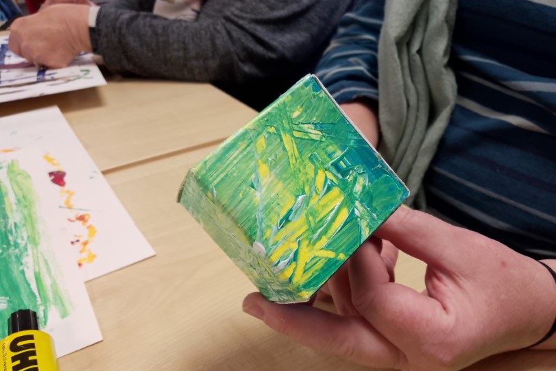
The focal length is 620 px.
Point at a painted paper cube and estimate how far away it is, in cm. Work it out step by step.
Location: (293, 193)
Edge pixels: (232, 258), (353, 127)
Span in the image = √((353 − 232)² + (258 − 127)²) = 178 px
Real span ≈ 7.6 cm
Distance from the camera = focal length × real span / span in the image = 620 × 7.6 / 178 = 26.5 cm
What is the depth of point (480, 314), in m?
0.294
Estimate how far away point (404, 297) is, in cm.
28.9
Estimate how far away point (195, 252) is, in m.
0.384
